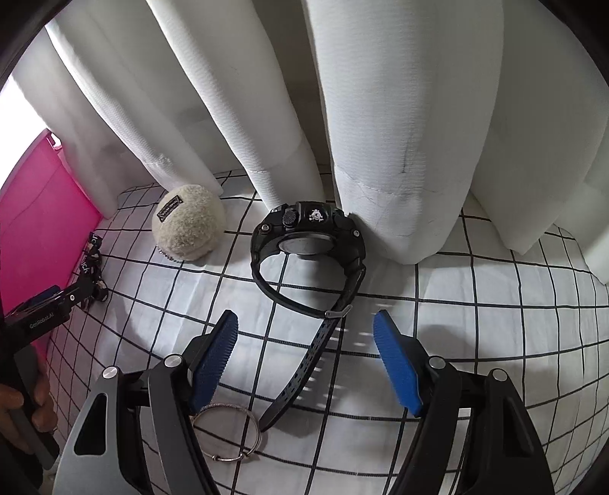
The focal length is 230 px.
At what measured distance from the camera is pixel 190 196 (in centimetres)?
16.9

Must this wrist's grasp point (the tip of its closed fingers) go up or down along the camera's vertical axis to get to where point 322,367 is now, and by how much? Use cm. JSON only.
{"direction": "down", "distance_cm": 2.9}

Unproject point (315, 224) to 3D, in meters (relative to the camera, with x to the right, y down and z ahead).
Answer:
(0.005, -0.019, 0.122)

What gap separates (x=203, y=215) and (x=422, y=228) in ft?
0.498

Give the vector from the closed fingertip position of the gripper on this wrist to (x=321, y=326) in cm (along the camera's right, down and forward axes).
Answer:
(0.9, 0.5, 1.5)

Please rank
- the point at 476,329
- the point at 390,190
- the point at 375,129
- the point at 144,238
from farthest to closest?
the point at 144,238 > the point at 476,329 > the point at 390,190 > the point at 375,129

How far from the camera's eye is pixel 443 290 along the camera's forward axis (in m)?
0.143

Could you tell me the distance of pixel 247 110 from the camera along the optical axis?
0.090 m

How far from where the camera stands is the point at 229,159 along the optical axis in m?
0.226

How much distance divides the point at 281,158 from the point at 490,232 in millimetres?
179

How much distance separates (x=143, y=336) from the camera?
0.159m

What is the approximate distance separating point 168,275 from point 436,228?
21.1 cm

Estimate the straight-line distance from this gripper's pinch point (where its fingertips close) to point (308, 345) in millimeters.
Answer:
22

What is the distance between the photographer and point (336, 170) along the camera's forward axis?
0.117 m

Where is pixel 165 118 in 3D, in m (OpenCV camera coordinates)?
(-0.114, -0.116, 0.138)

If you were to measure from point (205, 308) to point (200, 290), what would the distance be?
16mm

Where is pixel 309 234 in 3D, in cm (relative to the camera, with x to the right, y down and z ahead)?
(0.2, -1.4, 12.8)

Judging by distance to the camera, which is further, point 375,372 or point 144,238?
point 144,238

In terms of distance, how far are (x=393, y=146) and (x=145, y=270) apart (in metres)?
0.230

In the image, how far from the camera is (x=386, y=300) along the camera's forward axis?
0.147 m

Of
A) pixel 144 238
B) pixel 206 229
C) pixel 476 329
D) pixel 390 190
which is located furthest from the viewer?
pixel 144 238

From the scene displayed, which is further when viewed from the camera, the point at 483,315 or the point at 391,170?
the point at 483,315

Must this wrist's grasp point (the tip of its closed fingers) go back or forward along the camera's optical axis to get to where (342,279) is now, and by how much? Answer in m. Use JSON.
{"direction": "forward", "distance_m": 0.030}

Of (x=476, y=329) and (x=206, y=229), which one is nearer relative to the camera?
(x=476, y=329)

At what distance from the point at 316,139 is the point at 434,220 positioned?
133 millimetres

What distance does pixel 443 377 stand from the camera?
0.063 m

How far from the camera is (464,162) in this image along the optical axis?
0.271ft
